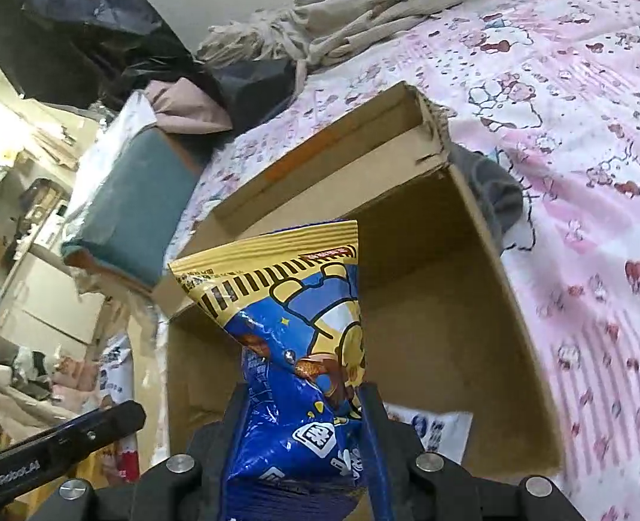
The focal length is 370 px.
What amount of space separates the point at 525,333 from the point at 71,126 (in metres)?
3.681

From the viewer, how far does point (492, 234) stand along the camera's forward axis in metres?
0.293

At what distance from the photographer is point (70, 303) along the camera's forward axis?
230.3cm

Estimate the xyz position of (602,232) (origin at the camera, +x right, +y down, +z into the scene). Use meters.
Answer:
(0.225, -0.029, 0.231)

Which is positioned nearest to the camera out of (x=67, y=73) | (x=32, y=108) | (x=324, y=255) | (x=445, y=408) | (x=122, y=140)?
(x=324, y=255)

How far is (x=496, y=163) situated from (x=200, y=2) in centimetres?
157.6

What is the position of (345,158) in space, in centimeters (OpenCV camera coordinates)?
(2.9, -11.4, 40.2)

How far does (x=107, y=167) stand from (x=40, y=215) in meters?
2.231

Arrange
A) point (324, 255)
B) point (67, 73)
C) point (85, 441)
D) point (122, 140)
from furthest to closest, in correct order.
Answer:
1. point (67, 73)
2. point (122, 140)
3. point (85, 441)
4. point (324, 255)

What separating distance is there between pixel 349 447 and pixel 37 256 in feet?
9.838

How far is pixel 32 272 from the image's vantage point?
210.5 centimetres

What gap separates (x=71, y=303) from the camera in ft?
7.592

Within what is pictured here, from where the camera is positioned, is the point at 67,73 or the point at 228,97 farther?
the point at 67,73

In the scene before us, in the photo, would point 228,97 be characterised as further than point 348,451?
Yes

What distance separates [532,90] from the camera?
366mm

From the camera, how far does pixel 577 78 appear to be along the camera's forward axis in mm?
327

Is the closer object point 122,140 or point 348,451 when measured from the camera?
point 348,451

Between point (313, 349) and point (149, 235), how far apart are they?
698mm

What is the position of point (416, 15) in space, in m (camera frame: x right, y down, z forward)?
(0.231, -0.589, 0.720)

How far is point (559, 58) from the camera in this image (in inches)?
14.30

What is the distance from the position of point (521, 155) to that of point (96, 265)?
0.672m

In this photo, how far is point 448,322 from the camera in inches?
10.89

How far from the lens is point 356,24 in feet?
2.526
